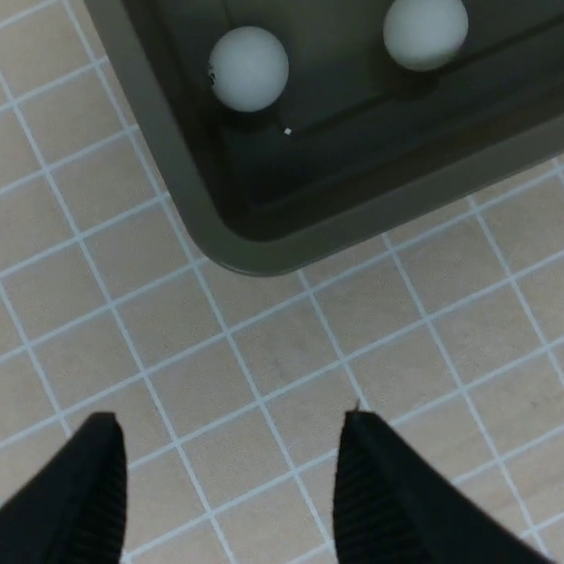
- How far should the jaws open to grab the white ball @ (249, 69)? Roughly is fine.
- It's about 0.04 metres across.
